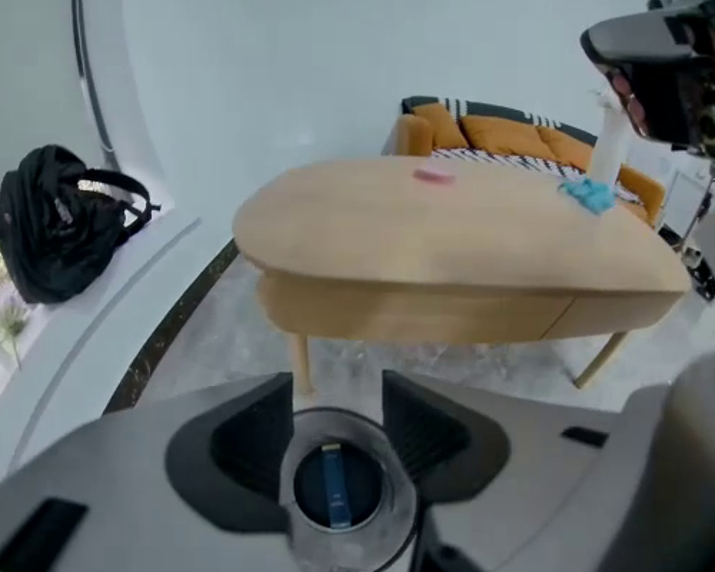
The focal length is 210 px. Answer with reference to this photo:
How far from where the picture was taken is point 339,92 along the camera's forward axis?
104.7 cm

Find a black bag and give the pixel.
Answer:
[57,219]

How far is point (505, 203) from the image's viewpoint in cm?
31.9

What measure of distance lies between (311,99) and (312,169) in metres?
1.092

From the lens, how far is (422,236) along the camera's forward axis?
0.813 ft

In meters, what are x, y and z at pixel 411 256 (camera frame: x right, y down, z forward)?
(0.056, -0.030, 0.221)

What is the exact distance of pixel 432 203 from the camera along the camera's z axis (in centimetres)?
31.1

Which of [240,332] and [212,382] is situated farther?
[240,332]

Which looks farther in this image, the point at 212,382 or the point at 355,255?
the point at 212,382

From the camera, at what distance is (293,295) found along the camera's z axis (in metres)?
0.236

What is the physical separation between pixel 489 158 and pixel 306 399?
1242mm

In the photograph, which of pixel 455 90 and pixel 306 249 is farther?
pixel 455 90

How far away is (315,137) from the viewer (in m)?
1.253

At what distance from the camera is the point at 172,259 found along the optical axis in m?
0.601

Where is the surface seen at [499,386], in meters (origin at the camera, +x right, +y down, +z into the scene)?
(0.407, 0.289, 0.542)

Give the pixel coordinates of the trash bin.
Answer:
[306,556]

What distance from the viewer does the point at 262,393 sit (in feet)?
0.233

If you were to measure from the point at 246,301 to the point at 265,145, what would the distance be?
0.969m

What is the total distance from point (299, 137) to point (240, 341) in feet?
4.385
